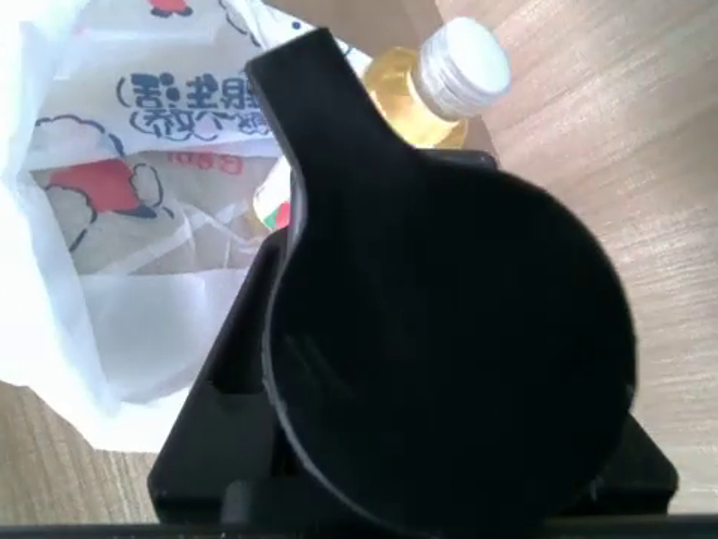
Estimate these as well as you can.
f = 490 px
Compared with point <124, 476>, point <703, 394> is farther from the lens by 0.169 meters.
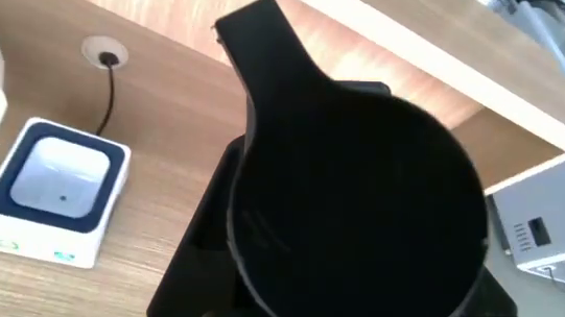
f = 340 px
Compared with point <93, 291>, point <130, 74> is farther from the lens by 0.135 meters.
